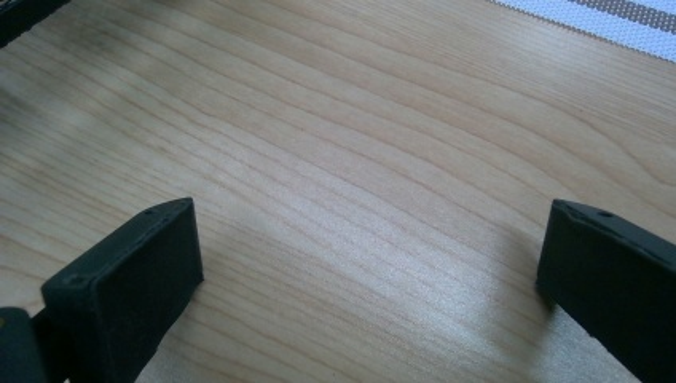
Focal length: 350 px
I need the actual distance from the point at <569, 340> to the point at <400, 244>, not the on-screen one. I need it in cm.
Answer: The distance is about 5.0 cm.
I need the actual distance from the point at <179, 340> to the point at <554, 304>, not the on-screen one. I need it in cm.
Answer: The distance is about 10.1 cm.
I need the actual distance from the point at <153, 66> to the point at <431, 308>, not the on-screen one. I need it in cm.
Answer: The distance is about 12.5 cm.
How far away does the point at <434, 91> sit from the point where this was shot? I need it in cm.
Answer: Somewhere near 12.2 cm.
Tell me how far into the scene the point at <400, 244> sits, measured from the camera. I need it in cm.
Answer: It's about 10.0 cm away.
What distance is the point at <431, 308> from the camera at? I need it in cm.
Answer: Approximately 9.3 cm.
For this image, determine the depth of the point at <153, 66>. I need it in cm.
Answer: It's about 12.6 cm away.
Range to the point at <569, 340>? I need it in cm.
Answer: 9.1 cm or so.
